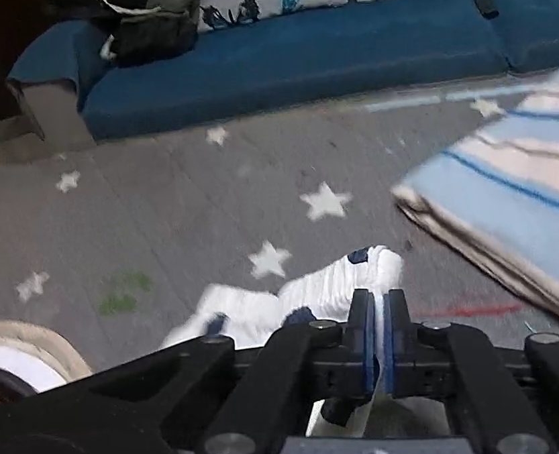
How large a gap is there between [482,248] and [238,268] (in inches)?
5.12

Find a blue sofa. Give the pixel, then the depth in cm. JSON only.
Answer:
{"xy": [308, 51], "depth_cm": 122.2}

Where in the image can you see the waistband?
(348, 276)

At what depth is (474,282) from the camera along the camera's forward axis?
8.77 inches

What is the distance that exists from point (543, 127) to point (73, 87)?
1317mm

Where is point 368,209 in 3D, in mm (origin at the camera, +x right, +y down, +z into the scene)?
(50, -10, 278)

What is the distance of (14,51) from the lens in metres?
2.46

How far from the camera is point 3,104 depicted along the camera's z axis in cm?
255.7

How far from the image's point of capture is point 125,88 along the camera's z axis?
1326mm

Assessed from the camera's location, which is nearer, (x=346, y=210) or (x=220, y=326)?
(x=220, y=326)

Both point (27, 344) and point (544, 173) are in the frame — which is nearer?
point (544, 173)

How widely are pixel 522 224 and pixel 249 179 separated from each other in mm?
181

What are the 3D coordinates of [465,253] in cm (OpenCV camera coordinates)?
(9.0, 1.4, 23.1)

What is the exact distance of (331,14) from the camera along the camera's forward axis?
1.37 m

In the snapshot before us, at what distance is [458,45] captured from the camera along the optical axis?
1.07 m

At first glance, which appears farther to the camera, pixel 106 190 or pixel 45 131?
pixel 45 131

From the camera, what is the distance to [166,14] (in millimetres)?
1372

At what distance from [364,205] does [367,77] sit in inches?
35.49

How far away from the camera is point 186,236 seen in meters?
0.31
